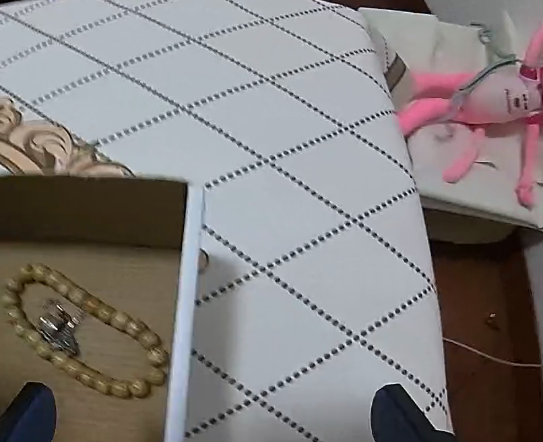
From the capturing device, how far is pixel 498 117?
624 mm

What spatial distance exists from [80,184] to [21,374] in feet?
0.348

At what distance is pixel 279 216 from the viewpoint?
23.6 centimetres

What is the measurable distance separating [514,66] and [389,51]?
0.385 m

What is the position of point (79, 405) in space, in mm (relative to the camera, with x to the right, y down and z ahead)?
(-93, 90, 174)

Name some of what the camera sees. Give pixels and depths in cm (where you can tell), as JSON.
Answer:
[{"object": "open cardboard box", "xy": [179, 341], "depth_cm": 13.1}, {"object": "beige bead bracelet", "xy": [88, 330]}, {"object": "pink plush toy", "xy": [499, 98], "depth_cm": 60.1}]

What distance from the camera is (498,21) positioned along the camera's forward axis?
2.337 ft

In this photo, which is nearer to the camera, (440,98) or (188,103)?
(188,103)

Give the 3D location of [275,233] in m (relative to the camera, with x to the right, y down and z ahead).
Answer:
(0.002, 0.007, 0.231)

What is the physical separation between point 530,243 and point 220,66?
69.9 cm

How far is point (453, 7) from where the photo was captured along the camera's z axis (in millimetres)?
867

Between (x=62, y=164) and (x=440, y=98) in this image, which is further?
(x=440, y=98)

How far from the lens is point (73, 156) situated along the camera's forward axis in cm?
22.8

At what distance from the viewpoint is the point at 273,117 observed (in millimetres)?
264

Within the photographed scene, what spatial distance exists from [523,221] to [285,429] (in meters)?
0.597

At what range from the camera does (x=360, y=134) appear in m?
0.271

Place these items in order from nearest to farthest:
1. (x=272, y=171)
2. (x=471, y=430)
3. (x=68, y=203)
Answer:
(x=68, y=203) → (x=272, y=171) → (x=471, y=430)

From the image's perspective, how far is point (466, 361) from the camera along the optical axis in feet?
2.241
